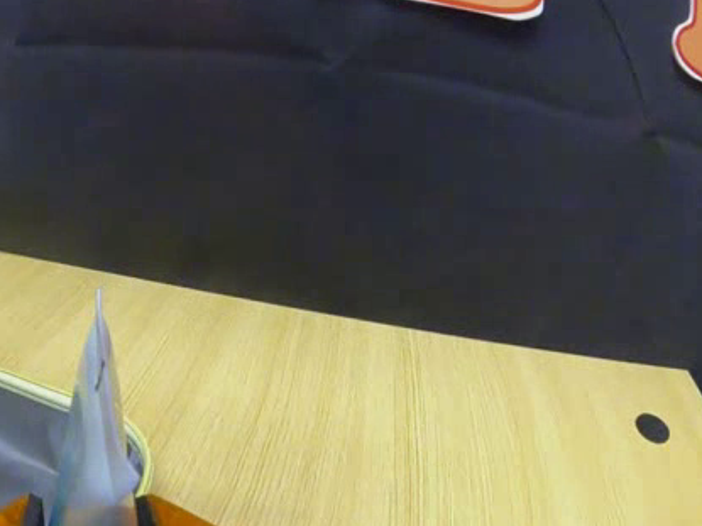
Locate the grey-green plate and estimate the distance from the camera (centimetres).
I can't see the grey-green plate here.
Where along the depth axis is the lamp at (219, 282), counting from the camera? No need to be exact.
I don't see any lamp in this image.
